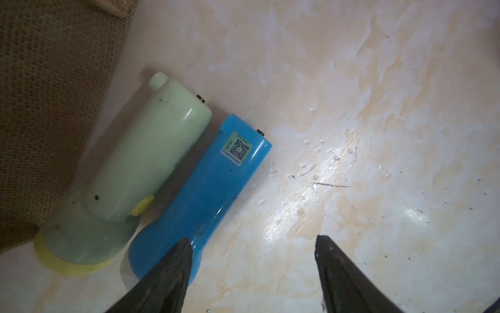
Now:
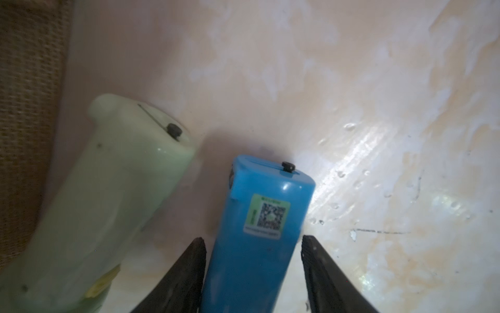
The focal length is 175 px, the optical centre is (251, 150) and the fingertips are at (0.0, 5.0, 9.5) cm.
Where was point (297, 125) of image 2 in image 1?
[278, 106]
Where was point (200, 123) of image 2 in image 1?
[213, 101]
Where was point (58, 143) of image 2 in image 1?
[105, 108]
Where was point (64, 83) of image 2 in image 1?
[118, 66]
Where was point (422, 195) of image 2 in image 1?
[358, 160]
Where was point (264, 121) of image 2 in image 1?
[257, 102]
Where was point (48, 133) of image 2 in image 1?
[100, 100]
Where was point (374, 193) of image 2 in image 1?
[328, 157]
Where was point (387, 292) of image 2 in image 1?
[339, 232]
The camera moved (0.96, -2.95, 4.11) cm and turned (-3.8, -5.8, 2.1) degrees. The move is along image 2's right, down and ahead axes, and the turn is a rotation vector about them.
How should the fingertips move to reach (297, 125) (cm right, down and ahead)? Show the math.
Match in image 1: (278, 106)
Lens distortion: small, but non-square pixels can throw off triangulation
Estimated depth ≈ 9.0 cm
Right of the camera = (x − centre x) × depth ÷ focal length = (297 − 251) × 9.0 ÷ 175 = 2.4 cm
Down from the camera = (y − centre y) × depth ÷ focal length = (125 − 150) × 9.0 ÷ 175 = -1.3 cm
Offset = (right, down, depth) − fingertips = (2.4, -1.3, 9.0) − (0.0, 5.0, 9.5) = (2.4, -6.3, -0.5) cm
Between the fingers? no
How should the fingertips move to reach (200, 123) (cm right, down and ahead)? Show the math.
Match in image 1: (213, 101)
Lens distortion: small, but non-square pixels can throw off triangulation
Estimated depth ≈ 9.0 cm
Right of the camera = (x − centre x) × depth ÷ focal length = (200 − 251) × 9.0 ÷ 175 = -2.6 cm
Down from the camera = (y − centre y) × depth ÷ focal length = (123 − 150) × 9.0 ÷ 175 = -1.4 cm
Offset = (right, down, depth) − fingertips = (-2.6, -1.4, 9.0) − (0.0, 5.0, 9.5) = (-2.6, -6.4, -0.5) cm
Between the fingers? no
